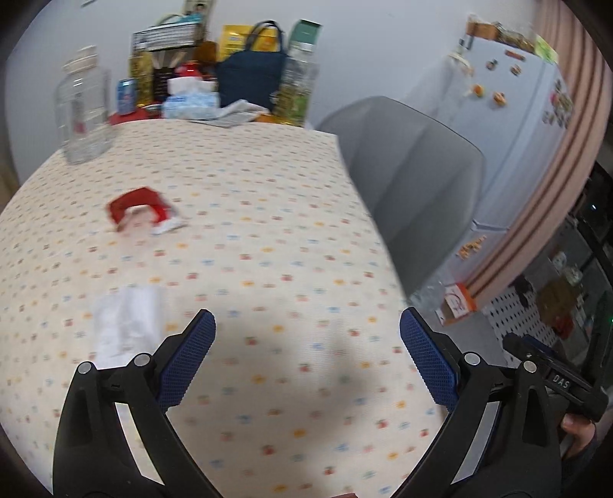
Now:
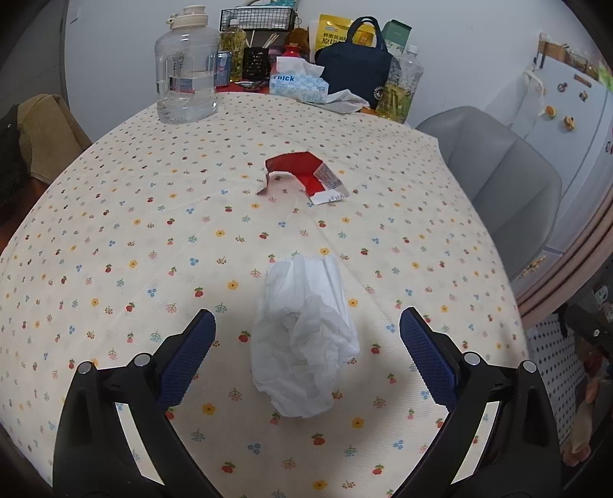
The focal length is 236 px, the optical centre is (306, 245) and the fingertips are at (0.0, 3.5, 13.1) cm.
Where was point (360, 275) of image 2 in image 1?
[183, 299]
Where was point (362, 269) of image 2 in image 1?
[186, 294]
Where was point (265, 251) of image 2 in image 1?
[110, 285]
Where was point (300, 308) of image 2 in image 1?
[116, 332]
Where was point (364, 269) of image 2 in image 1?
[188, 294]
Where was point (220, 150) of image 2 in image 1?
[101, 190]
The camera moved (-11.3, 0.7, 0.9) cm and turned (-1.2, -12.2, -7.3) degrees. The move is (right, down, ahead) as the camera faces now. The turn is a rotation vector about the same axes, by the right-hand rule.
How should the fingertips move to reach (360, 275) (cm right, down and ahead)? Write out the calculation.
Same point in image 1: (183, 299)
Lens distortion: too large to triangulate
Depth: about 18.7 cm
Right of the camera = (x - centre x) * depth / focal length = (360 - 306) * 18.7 / 236 = 4.3 cm
Down from the camera = (y - centre y) * depth / focal length = (275 - 245) * 18.7 / 236 = 2.4 cm
From the fingertips = (right, down, depth) - fingertips = (4.3, 2.4, 18.7) - (0.0, 3.5, 13.1) = (4.3, -1.1, 5.6) cm
Between the fingers? no
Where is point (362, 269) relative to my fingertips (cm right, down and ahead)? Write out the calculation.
Same point in image 1: (186, 294)
Lens distortion: too large to triangulate
Depth: about 19.0 cm
Right of the camera: about 4.7 cm
Down from the camera: about 2.0 cm
From the fingertips = (right, down, depth) - fingertips = (4.7, 2.0, 19.0) - (0.0, 3.5, 13.1) = (4.7, -1.5, 5.9) cm
Between the fingers? no
